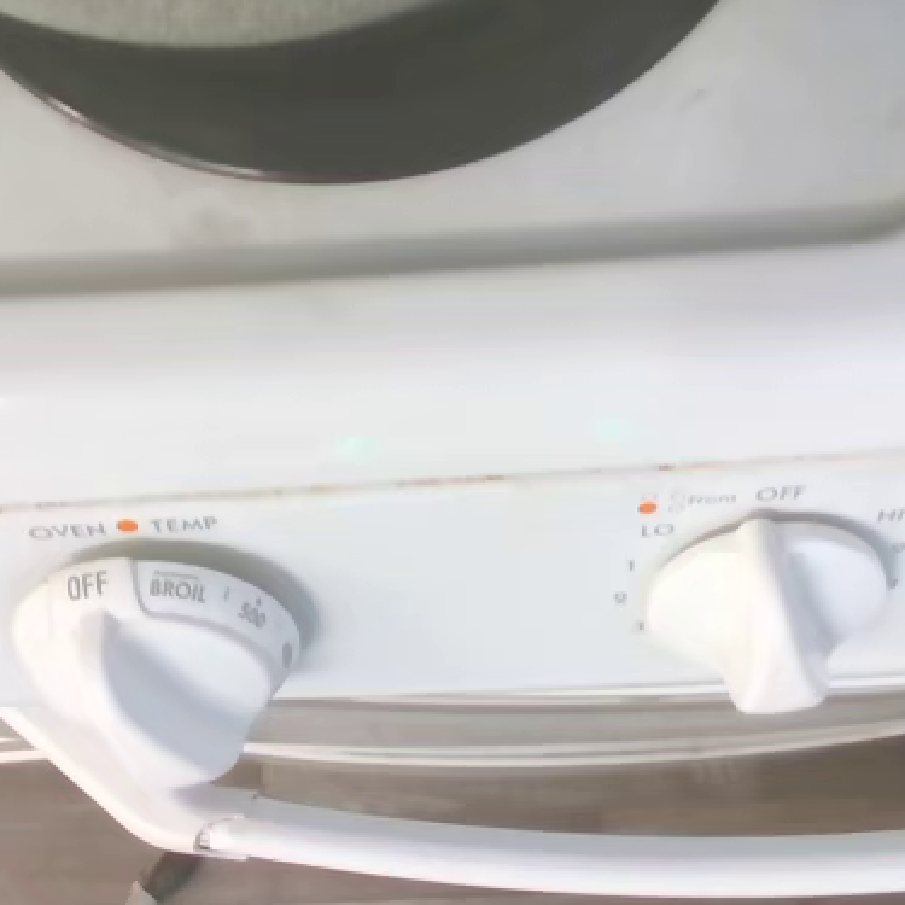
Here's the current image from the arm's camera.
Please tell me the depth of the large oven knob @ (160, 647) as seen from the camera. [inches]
It's about 11.7 inches away.
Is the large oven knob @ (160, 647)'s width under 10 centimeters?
yes
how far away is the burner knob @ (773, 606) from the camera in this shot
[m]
0.286 meters, roughly.
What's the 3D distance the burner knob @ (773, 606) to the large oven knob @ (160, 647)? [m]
Approximately 0.124 meters.
